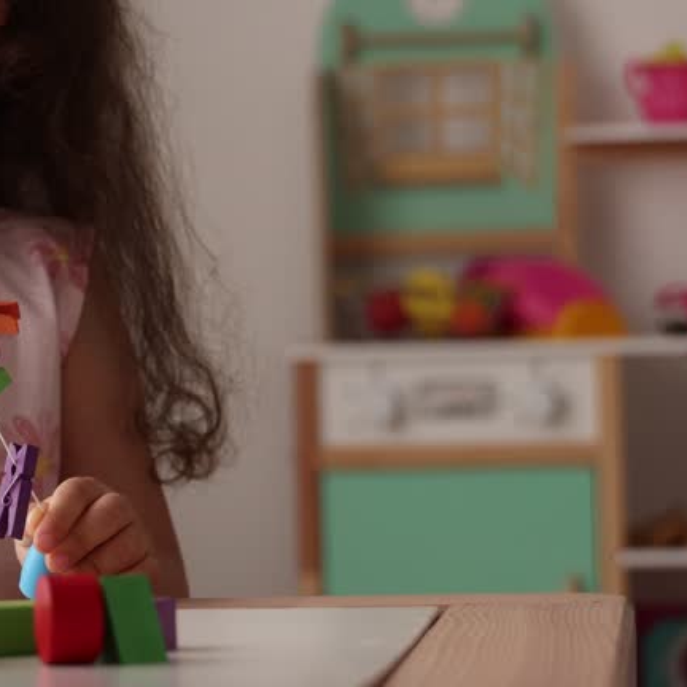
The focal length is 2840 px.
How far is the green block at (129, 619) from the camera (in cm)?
86.9
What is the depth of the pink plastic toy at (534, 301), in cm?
411.4
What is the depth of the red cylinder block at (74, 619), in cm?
86.0
